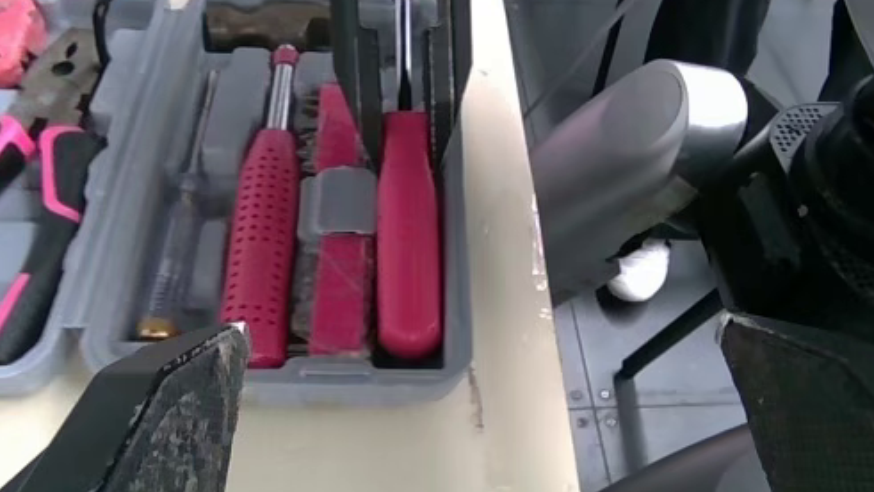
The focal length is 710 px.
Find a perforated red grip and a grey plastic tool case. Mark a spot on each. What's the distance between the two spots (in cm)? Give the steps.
Perforated red grip: at (262, 239), depth: about 23.6 cm
Grey plastic tool case: at (460, 302), depth: about 23.0 cm
Gap across the image: about 6.9 cm
Depth gap = 23.6 - 23.0 = 0.6 cm
Total distance = sqrt(gap across the image^2 + depth gap^2) = sqrt(6.9^2 + 0.6^2) = 6.9 cm
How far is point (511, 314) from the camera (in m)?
0.245
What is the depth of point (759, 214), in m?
0.317
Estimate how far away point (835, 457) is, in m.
0.076
